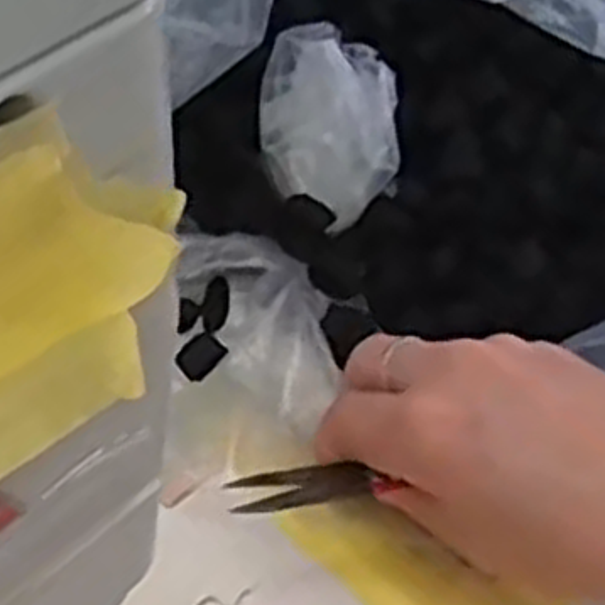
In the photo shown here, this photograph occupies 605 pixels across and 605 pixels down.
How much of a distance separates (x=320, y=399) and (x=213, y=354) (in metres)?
0.04

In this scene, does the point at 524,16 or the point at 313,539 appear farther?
the point at 524,16

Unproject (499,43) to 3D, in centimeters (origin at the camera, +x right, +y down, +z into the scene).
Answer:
(6.9, -9.1, 44.1)

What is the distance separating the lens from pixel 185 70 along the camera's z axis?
40.0cm

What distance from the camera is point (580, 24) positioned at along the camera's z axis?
436mm

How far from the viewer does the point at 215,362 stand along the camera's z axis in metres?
0.40

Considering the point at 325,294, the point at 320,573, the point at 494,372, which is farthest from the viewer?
the point at 325,294

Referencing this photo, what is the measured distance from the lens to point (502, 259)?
0.41m

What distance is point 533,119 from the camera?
0.43 metres

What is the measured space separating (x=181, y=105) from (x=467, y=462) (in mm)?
164

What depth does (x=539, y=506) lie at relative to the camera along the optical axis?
300 millimetres

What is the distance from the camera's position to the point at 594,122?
448 mm

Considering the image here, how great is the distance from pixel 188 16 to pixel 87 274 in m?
0.28

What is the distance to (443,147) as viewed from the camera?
0.42 meters

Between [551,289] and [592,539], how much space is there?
4.96 inches

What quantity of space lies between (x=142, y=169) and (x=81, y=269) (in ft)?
0.05

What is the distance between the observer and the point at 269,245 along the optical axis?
0.42m

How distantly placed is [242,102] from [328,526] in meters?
0.14

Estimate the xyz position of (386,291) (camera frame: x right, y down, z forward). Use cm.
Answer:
(2.8, -0.3, 40.7)

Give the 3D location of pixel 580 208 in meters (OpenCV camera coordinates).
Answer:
(0.095, -0.032, 0.423)

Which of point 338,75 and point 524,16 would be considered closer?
point 338,75

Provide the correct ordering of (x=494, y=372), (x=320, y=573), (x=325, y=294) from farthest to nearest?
(x=325, y=294) > (x=320, y=573) > (x=494, y=372)

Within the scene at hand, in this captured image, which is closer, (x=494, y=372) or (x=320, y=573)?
(x=494, y=372)
